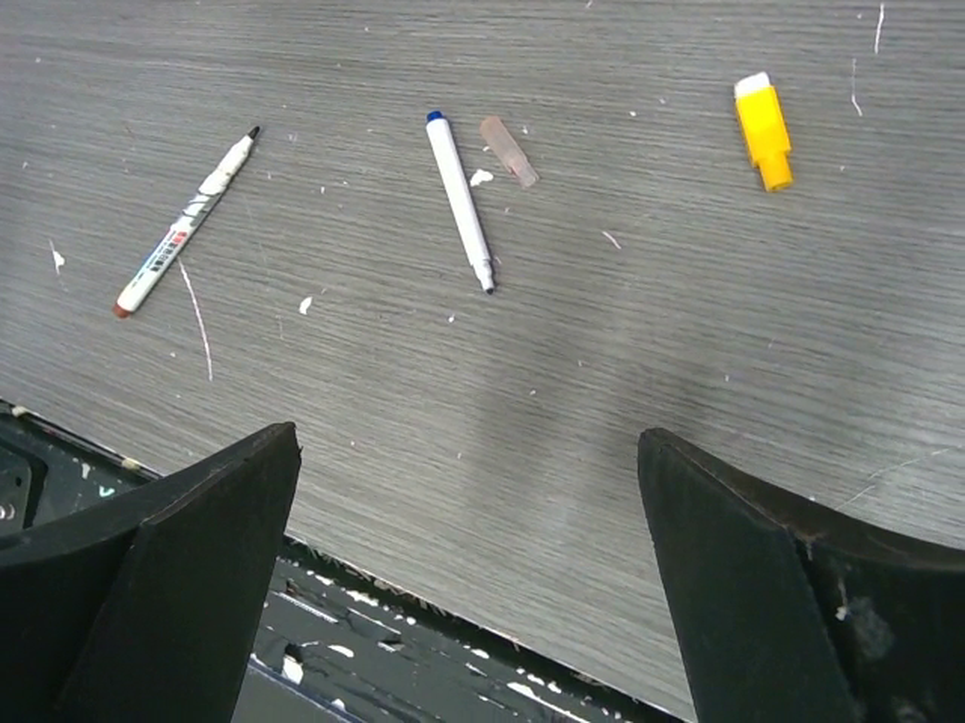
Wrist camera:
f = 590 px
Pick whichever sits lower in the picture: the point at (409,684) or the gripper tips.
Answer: In the picture, the point at (409,684) appears lower than the gripper tips.
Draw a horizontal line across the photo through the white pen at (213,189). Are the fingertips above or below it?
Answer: In the photo, the fingertips are below the white pen at (213,189).
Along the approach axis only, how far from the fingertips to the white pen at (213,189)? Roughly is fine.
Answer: Close to 19 cm.
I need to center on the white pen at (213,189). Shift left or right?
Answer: Looks like left.
